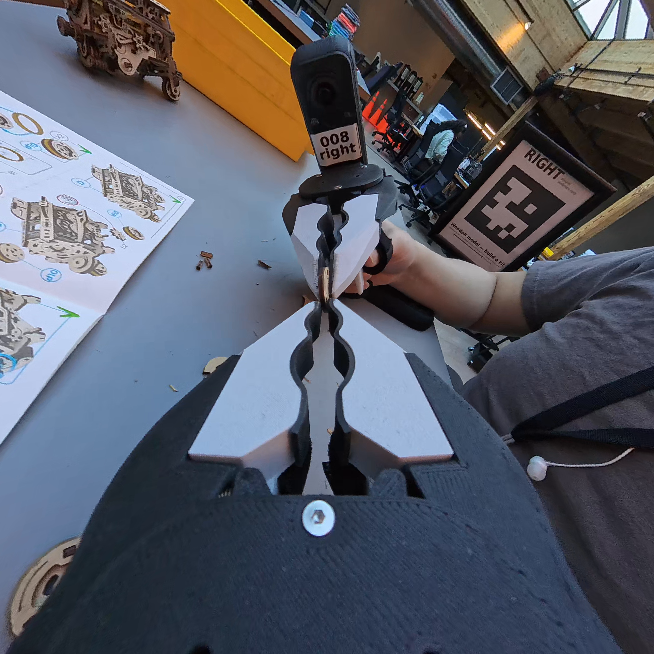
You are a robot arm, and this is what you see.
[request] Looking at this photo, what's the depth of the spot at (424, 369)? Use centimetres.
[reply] 8.9 cm
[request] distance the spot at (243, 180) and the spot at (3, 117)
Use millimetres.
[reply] 189 mm
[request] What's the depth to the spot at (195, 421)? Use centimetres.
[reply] 7.3 cm
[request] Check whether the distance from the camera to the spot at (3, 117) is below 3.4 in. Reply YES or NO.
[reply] NO
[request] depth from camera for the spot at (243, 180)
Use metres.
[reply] 0.330 m
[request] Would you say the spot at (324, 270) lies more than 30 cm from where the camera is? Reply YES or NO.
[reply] NO
